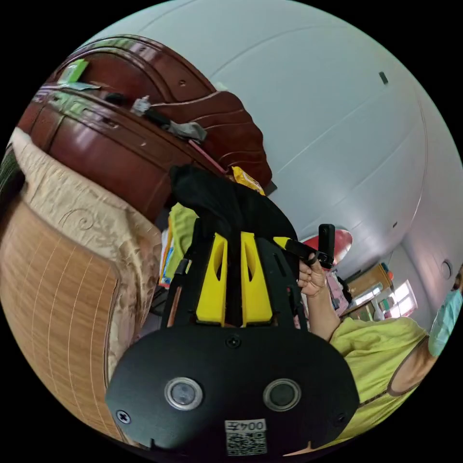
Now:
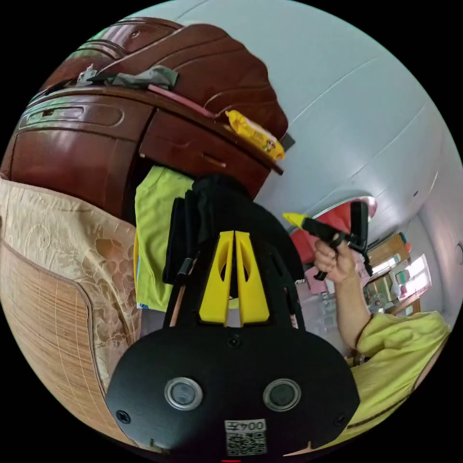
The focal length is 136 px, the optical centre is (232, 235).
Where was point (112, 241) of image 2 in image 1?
[145, 238]
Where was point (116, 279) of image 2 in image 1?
[144, 264]
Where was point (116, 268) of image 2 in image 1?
[145, 257]
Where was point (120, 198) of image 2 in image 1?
[156, 215]
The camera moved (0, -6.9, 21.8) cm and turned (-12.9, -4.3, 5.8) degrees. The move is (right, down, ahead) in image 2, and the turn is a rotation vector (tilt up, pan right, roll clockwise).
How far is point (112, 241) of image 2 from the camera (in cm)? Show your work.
Match in image 1: (145, 238)
Lens distortion: too large to triangulate
Depth ≈ 26.9 cm
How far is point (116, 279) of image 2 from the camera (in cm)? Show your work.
Match in image 1: (144, 264)
Lens distortion: too large to triangulate
Depth ≈ 24.9 cm
